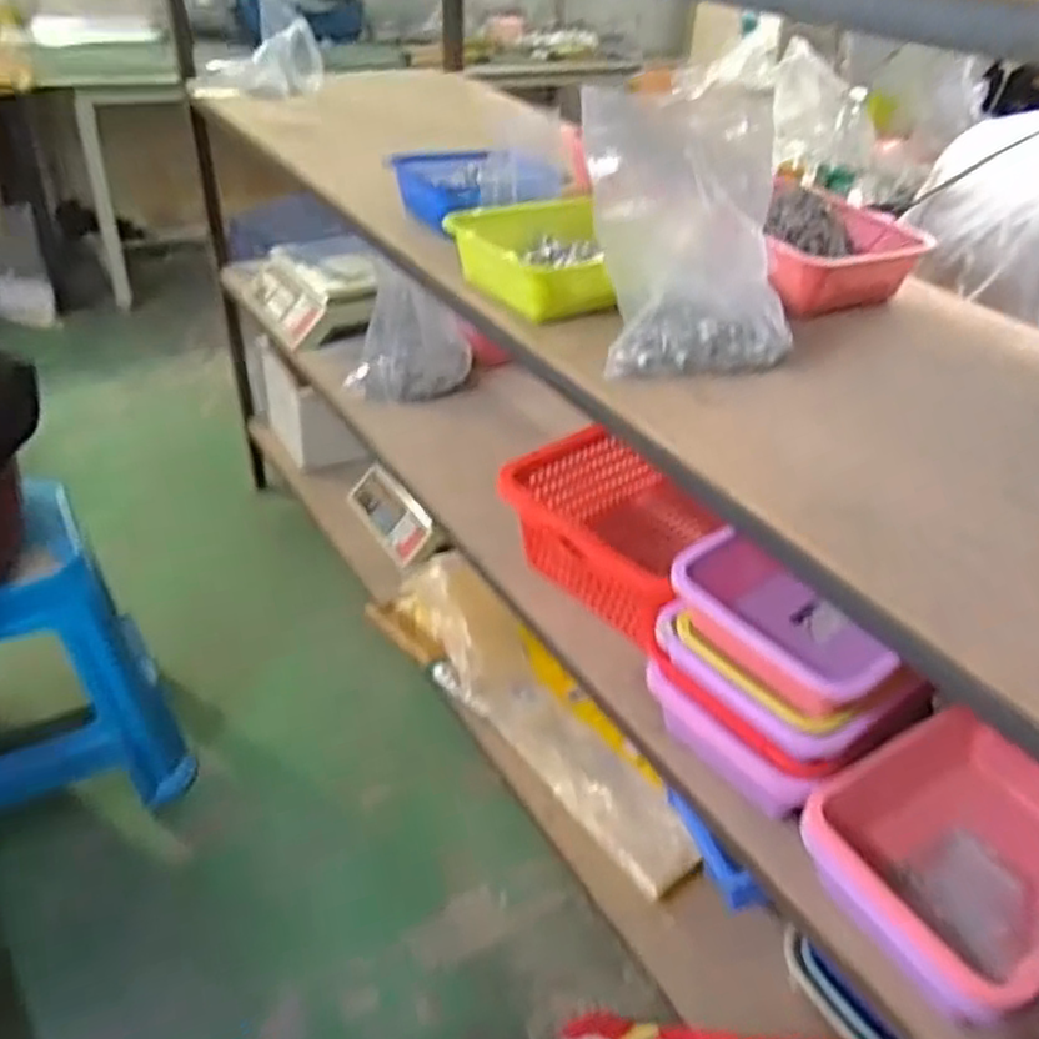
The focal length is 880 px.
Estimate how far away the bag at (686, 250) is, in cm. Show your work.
Endpoints: (670, 93), (697, 376)
True span: about 27.8 cm
Apparent span = sqrt((697 - 670)^2 + (376 - 93)^2) = 284 px
Distance from the camera = focal length * true span / apparent span = 880 * 27.8 / 284 = 86.1 cm
